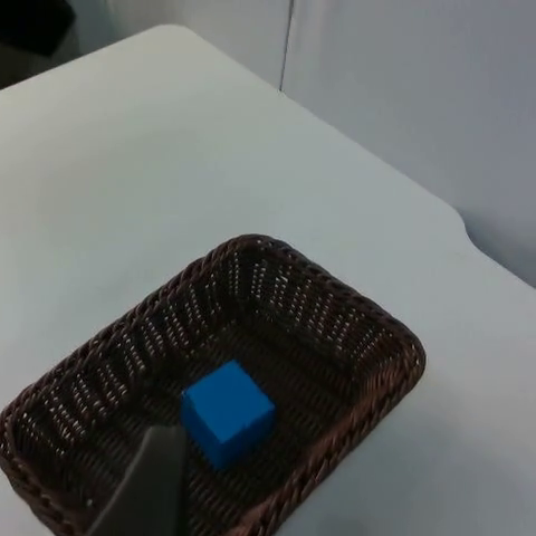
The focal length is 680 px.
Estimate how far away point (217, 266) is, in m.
0.58
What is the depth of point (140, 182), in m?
0.74
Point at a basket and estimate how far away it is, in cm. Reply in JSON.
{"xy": [331, 357], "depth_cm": 58.1}
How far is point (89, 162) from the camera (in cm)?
76.1
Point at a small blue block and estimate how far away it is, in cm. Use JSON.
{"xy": [227, 413], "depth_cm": 48.7}
